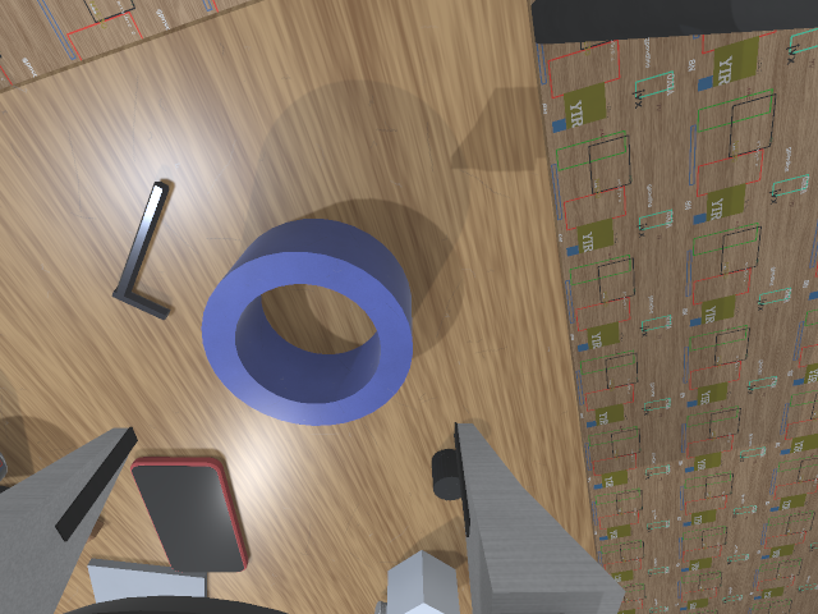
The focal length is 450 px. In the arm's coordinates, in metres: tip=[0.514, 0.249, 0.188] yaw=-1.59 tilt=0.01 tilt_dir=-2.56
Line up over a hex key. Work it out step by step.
Hex key: pixel (139, 253)
Spot straight below the gripper: (342, 266)
Error right in the image ≈ -0.120 m
Error up in the image ≈ -0.008 m (measured parallel to the ground, though from here the point appears above the landing spot)
Image right, in the arm's axes = (cos(yaw), sin(yaw)) = (cos(-1.59), sin(-1.59)) = (-0.019, -1.000)
Image up, in the arm's axes = (-sin(yaw), cos(yaw)) = (1.000, -0.019)
Move = error right × image right + error up × image up = -0.120 × (-0.019, -1.000) + (-0.008) × (1.000, -0.019) = (-0.006, 0.120) m
Goal = tip + move = (0.514, 0.249) + (-0.006, 0.120) = (0.508, 0.369) m
Distance to move = √((-0.006)² + 0.120²) = 0.120 m
Lined up before moving (within 0.02 m)? 0.120 ≥ 0.02, so no
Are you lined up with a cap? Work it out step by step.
Cap: pixel (445, 475)
Spot straight below the gripper: (342, 266)
Error right in the image ≈ 0.054 m
Error up in the image ≈ -0.175 m
Image right, in the arm's axes = (cos(yaw), sin(yaw)) = (cos(-1.59), sin(-1.59)) = (-0.019, -1.000)
Image up, in the arm's axes = (-sin(yaw), cos(yaw)) = (1.000, -0.019)
Move = error right × image right + error up × image up = 0.054 × (-0.019, -1.000) + (-0.175) × (1.000, -0.019) = (-0.176, -0.051) m
Goal = tip + move = (0.514, 0.249) + (-0.176, -0.051) = (0.338, 0.198) m
Distance to move = √((-0.176)² + (-0.051)²) = 0.183 m
Lined up (within 0.02 m)? 0.183 ≥ 0.02, so no
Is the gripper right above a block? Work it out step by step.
Block: pixel (422, 586)
Spot straight below the gripper: (342, 266)
Error right in the image ≈ 0.037 m
Error up in the image ≈ -0.300 m
Image right, in the arm's axes = (cos(yaw), sin(yaw)) = (cos(-1.59), sin(-1.59)) = (-0.019, -1.000)
Image up, in the arm's axes = (-sin(yaw), cos(yaw)) = (1.000, -0.019)
Move = error right × image right + error up × image up = 0.037 × (-0.019, -1.000) + (-0.300) × (1.000, -0.019) = (-0.301, -0.031) m
Goal = tip + move = (0.514, 0.249) + (-0.301, -0.031) = (0.213, 0.218) m
Distance to move = √((-0.301)² + (-0.031)²) = 0.303 m
Lined up (within 0.02 m)? 0.303 ≥ 0.02, so no
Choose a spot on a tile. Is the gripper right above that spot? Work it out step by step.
Tile: pixel (142, 581)
Spot straight below the gripper: (342, 266)
Error right in the image ≈ -0.220 m
Error up in the image ≈ -0.329 m
Image right, in the arm's axes = (cos(yaw), sin(yaw)) = (cos(-1.59), sin(-1.59)) = (-0.019, -1.000)
Image up, in the arm's axes = (-sin(yaw), cos(yaw)) = (1.000, -0.019)
Move = error right × image right + error up × image up = -0.220 × (-0.019, -1.000) + (-0.329) × (1.000, -0.019) = (-0.325, 0.226) m
Goal = tip + move = (0.514, 0.249) + (-0.325, 0.226) = (0.189, 0.475) m
Distance to move = √((-0.325)² + 0.226²) = 0.396 m
Lined up (within 0.02 m)? 0.396 ≥ 0.02, so no
